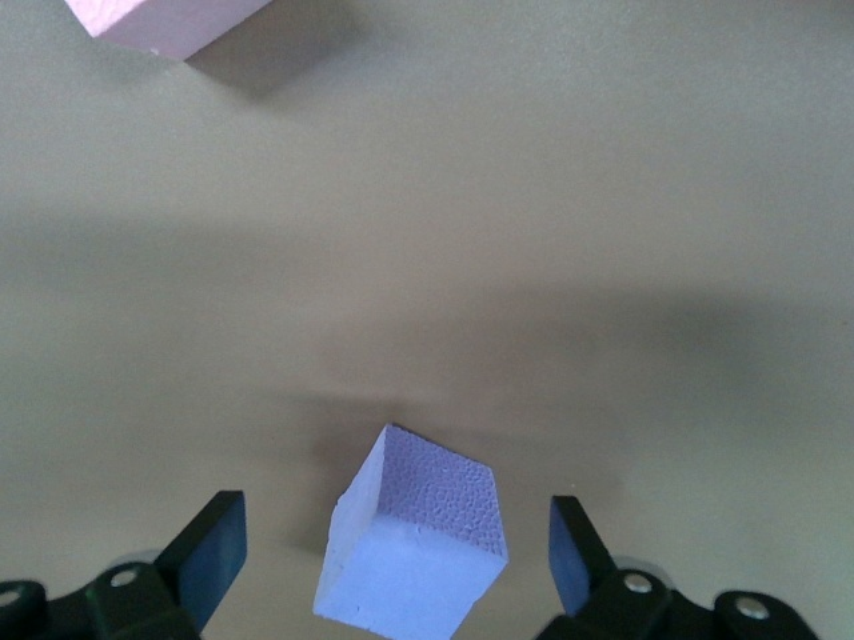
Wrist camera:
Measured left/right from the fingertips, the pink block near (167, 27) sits 74 mm to the left.
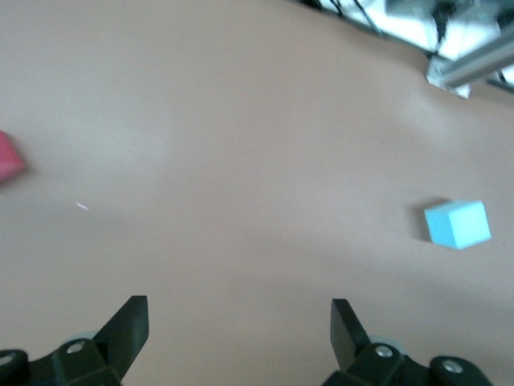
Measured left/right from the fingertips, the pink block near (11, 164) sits 336 mm to the left.
